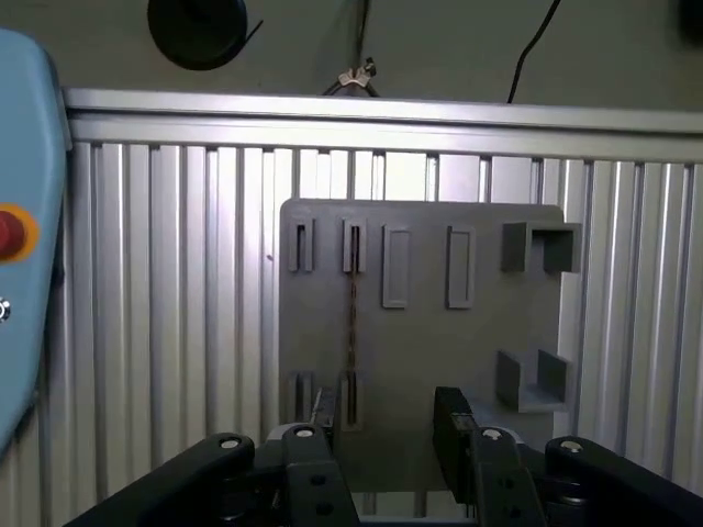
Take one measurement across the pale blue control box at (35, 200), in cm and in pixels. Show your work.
True size: about 22.2 cm
Endpoints: (35, 43), (35, 390)
Apparent size = 390 - 43 = 347 px
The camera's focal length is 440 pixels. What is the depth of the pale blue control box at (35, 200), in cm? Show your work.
Depth = focal length * true size / apparent size = 440 * 22.2 / 347 = 28.1 cm
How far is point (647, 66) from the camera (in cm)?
113.1
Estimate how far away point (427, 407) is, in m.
0.321
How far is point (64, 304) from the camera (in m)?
0.306
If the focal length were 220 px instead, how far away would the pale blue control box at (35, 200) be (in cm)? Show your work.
Depth = focal length * true size / apparent size = 220 * 22.2 / 347 = 14.1 cm
